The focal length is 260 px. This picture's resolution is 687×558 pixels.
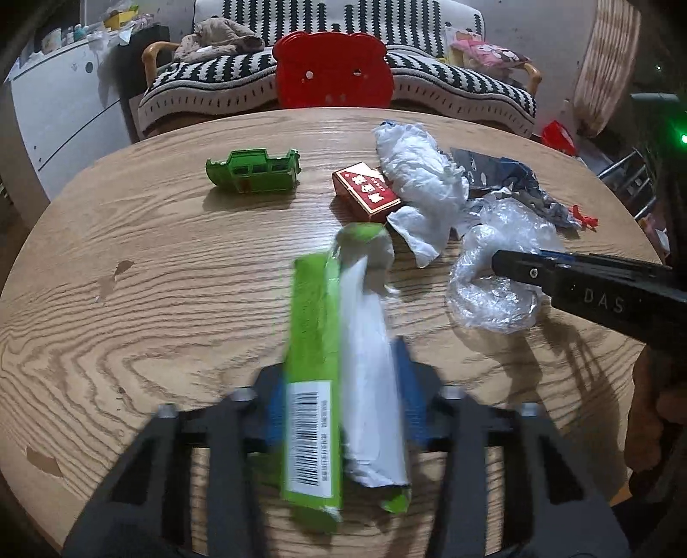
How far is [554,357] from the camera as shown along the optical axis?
13.3 cm

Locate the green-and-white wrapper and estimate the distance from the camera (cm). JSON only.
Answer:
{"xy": [339, 365], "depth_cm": 8.6}

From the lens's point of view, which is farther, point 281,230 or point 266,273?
point 281,230

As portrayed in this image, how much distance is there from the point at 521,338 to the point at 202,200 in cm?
26.4

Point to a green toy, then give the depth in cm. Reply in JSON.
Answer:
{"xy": [253, 169], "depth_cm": 18.0}

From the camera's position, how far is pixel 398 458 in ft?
0.243

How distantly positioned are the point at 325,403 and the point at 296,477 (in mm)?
29

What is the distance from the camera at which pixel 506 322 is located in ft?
0.464

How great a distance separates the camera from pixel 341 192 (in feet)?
0.628

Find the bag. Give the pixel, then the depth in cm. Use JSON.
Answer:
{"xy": [494, 278], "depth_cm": 15.2}

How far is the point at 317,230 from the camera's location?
0.593 feet

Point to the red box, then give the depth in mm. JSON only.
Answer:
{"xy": [365, 193], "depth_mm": 172}

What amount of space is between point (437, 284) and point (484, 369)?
0.061 metres

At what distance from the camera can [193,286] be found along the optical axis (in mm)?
147

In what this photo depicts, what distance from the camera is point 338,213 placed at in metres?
0.192

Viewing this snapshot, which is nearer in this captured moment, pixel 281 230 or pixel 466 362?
pixel 466 362

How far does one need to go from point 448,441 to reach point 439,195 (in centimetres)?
13.2

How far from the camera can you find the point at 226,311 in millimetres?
140

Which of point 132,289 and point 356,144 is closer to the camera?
point 132,289

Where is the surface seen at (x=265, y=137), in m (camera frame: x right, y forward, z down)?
(-0.092, 0.266, -0.164)

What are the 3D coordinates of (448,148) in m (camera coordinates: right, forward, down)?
(0.130, 0.285, -0.163)
